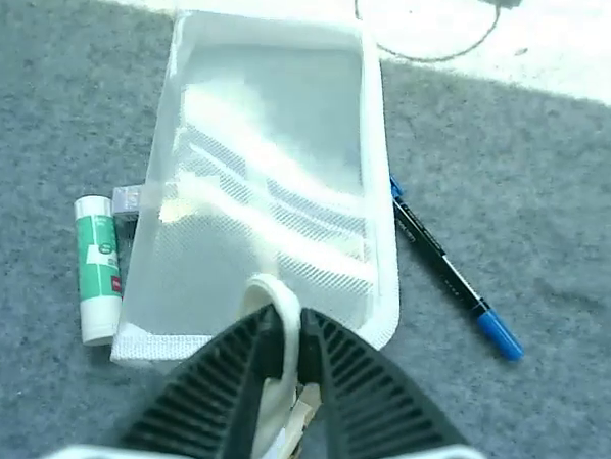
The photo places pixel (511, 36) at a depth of 290 mm.
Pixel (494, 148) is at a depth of 263 mm.
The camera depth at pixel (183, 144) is 279 mm.
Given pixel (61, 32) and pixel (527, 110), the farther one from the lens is pixel (61, 32).
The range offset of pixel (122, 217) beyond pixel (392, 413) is 177 mm.
